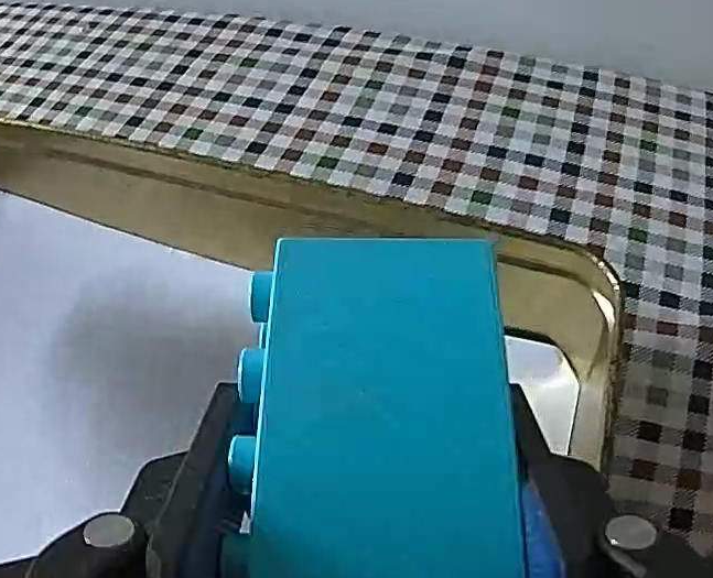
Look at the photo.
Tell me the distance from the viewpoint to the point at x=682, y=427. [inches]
about 7.2 in
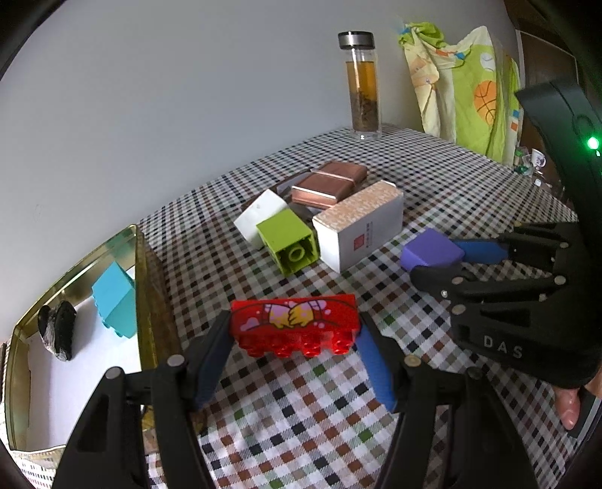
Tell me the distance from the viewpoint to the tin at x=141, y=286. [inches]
about 5.0 in
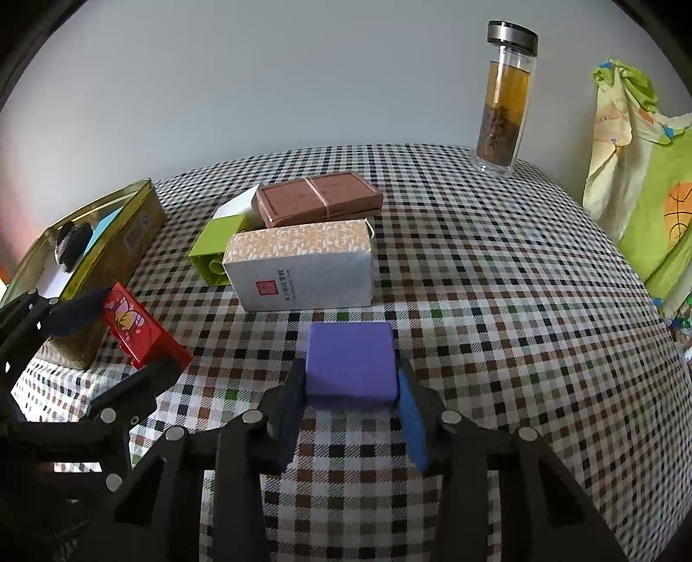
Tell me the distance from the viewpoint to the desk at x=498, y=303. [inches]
about 5.8 in
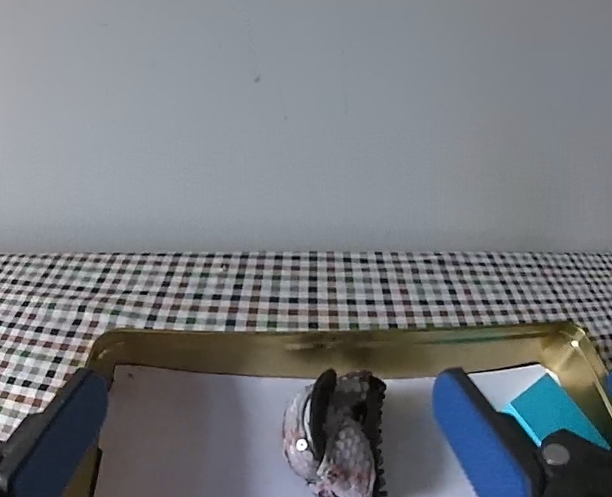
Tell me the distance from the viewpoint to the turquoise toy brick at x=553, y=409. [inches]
about 6.4 in
